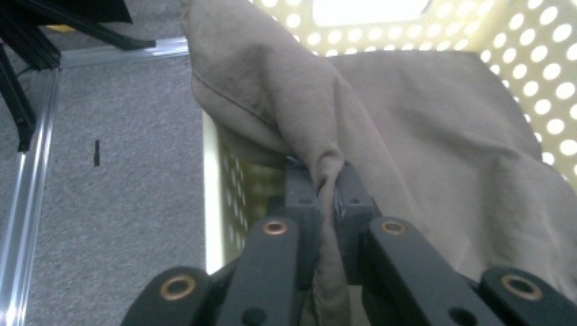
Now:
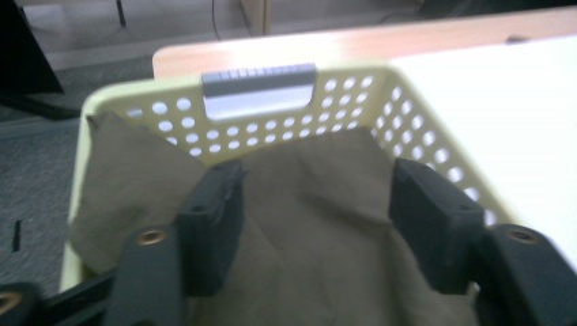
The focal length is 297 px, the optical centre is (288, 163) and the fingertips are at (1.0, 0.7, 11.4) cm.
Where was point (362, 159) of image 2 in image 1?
[473, 81]
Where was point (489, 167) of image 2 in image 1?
out of view
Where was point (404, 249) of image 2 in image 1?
[517, 174]
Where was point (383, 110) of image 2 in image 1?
[506, 26]
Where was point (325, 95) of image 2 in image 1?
[444, 3]
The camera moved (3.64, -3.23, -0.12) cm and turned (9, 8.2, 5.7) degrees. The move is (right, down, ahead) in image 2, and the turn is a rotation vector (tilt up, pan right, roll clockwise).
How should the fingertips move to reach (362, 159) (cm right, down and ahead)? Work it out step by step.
In image 1: (473, 81)
Lens distortion: small
With the camera's turn undone = (473, 81) rotated by (-9, -8.2, -5.7) degrees = (408, 119)
Parallax in x = 408 - 362 = 46 px
Pixels from centre = 408 - 288 = 120 px
Depth = (focal length × move right - pixels from centre × move ahead) / parallax = (297 × 3.64 - 120 × (-0.12)) / 46 = (1081.08 - (-14.4)) / 46 = 1095.48 / 46 = 23.8 cm
Right of the camera = (x - centre x) × depth / focal length = (362 - 288) × 23.8 / 297 = 5.9 cm
Down from the camera = (y - centre y) × depth / focal length = (159 - 163) × 23.8 / 297 = -0.3 cm
Offset = (right, down, depth) - fingertips = (5.9, -0.3, 23.8) - (1.0, 0.7, 11.4) = (4.9, -1.0, 12.4) cm
Is that point where the fingertips would close? no
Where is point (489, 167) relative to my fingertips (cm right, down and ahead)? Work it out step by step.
In image 1: out of view, so can't triangulate
Depth by eye ≈ 28.1 cm
Right of the camera ≈ 19.2 cm
Down from the camera ≈ 0.4 cm
Offset = (right, down, depth) - fingertips = (19.2, 0.4, 28.1) - (1.0, 0.7, 11.4) = (18.2, -0.3, 16.7) cm
Is that point where the fingertips would close? no
